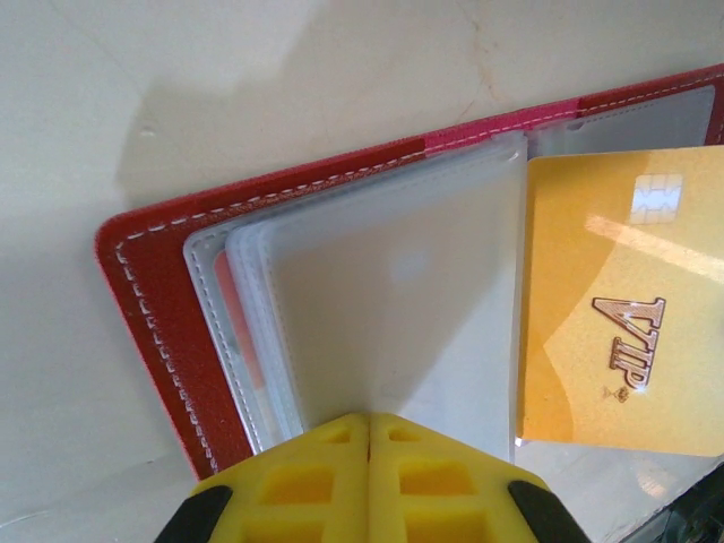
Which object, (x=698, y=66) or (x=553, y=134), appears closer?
(x=553, y=134)

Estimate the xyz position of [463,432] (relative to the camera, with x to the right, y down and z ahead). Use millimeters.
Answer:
(25, 40, 110)

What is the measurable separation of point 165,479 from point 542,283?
89 millimetres

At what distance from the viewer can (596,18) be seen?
0.097 metres

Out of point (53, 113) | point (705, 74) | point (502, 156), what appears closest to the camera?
point (53, 113)

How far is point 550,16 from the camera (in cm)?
9.1

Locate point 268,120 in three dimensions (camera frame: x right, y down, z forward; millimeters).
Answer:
(-15, -24, 72)

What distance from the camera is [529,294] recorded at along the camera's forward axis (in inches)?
3.99

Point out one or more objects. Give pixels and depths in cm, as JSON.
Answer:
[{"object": "card", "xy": [600, 328], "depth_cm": 10.2}, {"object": "reddish tint", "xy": [238, 310], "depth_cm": 7.4}]

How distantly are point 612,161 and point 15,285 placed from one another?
105 mm

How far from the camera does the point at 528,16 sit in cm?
8.8

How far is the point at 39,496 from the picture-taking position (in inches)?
3.01

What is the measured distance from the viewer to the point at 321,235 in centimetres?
7.2

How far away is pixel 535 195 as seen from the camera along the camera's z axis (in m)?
0.092

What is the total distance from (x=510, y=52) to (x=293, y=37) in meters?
0.046

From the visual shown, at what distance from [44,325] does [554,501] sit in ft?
0.256

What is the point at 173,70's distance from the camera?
0.063 meters

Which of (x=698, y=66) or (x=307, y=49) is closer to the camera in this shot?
(x=307, y=49)
